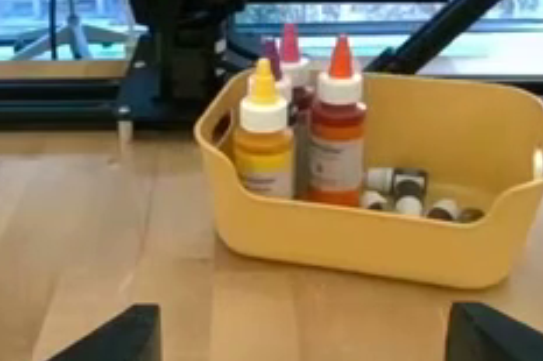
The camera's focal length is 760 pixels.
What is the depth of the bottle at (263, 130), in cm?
44.5
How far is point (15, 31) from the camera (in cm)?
314.2
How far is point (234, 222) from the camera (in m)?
0.456
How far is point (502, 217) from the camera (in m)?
0.402
